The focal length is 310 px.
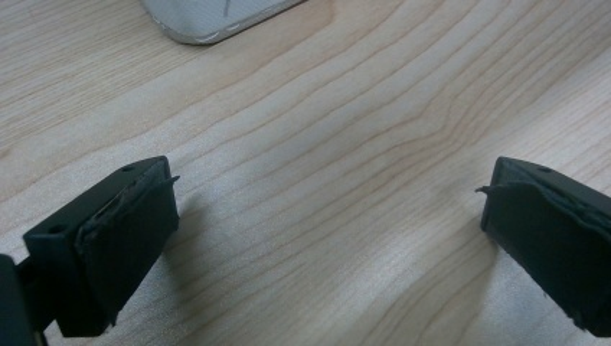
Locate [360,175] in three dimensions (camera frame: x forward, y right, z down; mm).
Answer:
(127, 22, 1)

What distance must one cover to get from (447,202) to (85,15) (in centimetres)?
19.3

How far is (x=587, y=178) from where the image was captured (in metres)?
0.129

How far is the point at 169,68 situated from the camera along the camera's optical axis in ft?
0.474

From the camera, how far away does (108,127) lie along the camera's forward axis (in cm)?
13.2

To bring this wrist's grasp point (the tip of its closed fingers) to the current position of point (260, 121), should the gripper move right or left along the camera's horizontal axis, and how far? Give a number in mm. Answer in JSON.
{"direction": "left", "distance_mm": 29}

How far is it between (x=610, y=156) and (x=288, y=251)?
5.61 inches

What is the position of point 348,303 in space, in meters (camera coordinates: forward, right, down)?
(0.109, 0.015, 0.045)

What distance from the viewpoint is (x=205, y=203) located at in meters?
0.121

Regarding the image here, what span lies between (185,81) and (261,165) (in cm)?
5.5

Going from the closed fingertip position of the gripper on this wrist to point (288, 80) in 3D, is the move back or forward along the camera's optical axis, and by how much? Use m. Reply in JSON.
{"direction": "forward", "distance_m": 0.032}

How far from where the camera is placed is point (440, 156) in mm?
131

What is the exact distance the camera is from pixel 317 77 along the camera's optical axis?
0.144 metres

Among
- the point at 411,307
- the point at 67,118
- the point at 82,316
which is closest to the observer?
the point at 82,316

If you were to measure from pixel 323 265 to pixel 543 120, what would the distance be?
11.9 centimetres

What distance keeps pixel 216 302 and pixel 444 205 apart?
93 millimetres

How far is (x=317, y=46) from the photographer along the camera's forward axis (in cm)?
15.1

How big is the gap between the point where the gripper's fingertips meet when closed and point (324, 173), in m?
0.015

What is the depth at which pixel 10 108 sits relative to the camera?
0.441 feet

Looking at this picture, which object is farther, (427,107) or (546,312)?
(427,107)

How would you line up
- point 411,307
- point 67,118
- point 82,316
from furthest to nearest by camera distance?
point 67,118
point 411,307
point 82,316

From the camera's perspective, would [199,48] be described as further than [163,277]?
Yes

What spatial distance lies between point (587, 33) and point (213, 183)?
0.654 feet

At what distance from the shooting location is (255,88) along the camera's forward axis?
14.1cm

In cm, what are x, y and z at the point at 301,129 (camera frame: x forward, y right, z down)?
(13.4, -0.2, -1.9)

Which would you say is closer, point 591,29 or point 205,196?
point 205,196

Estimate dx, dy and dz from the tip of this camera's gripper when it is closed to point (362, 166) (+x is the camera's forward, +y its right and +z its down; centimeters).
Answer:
(1.7, 1.3, -0.5)
